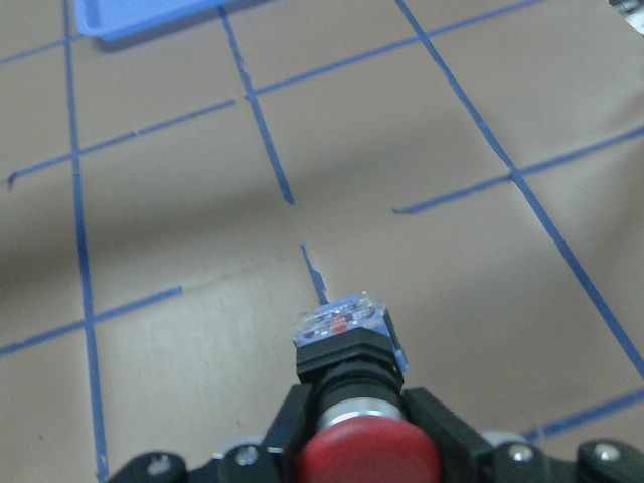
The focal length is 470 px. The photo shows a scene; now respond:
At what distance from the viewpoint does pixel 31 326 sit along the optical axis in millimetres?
493

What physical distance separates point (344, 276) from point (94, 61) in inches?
19.75

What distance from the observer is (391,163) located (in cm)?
53.1

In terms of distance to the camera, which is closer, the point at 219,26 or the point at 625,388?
the point at 625,388

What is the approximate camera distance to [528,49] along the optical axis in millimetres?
583

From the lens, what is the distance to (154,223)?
20.99 inches

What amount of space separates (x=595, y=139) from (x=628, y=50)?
0.485ft

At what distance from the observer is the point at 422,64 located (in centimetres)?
59.4

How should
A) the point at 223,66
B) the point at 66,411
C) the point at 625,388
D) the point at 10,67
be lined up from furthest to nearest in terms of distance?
the point at 10,67 → the point at 223,66 → the point at 66,411 → the point at 625,388

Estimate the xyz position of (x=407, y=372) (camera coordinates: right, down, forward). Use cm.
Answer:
(7.5, 11.9, 42.4)

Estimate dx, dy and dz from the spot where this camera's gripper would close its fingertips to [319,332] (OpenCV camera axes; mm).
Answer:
(-13, -23, 18)

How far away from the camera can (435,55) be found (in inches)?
23.58

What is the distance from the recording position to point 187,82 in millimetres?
631

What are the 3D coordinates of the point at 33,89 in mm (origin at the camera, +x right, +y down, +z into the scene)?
(-415, -218, 665)

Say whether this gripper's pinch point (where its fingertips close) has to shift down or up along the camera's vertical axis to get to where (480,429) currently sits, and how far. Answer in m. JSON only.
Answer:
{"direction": "down", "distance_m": 0.102}

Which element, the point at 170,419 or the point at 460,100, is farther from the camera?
the point at 460,100

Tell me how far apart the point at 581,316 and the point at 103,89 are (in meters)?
0.647

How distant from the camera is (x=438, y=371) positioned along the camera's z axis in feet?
1.383

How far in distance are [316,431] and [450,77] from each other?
53.5cm

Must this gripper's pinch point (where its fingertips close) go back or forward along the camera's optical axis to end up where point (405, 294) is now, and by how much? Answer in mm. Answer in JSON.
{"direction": "forward", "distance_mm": 299}

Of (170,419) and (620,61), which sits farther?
(620,61)

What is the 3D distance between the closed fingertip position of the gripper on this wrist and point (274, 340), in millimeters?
302

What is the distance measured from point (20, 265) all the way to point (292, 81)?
39.3cm

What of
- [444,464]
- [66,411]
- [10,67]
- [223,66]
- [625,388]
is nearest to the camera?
[444,464]

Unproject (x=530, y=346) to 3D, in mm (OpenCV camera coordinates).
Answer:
(186, 95, 422)

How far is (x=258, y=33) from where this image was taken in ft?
2.162

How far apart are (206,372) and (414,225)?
25.4cm
